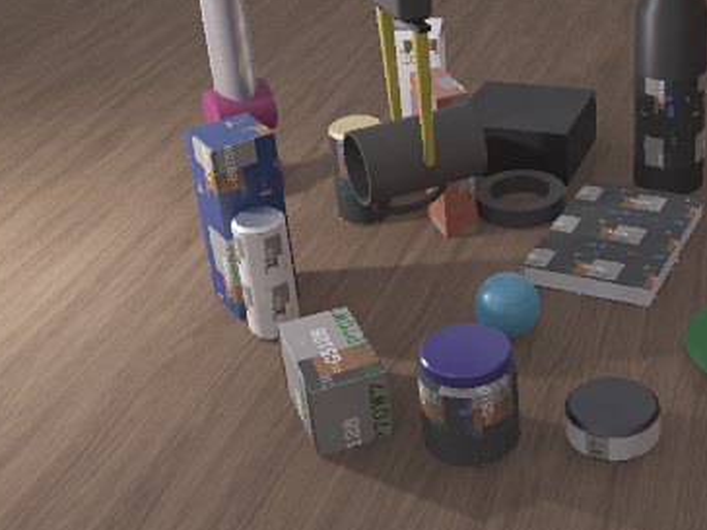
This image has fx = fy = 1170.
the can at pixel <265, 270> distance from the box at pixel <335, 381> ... 0.6 feet.
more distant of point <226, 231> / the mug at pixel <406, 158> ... Point <226, 231>.
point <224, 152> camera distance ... 3.9 feet.
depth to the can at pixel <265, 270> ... 3.9 feet.
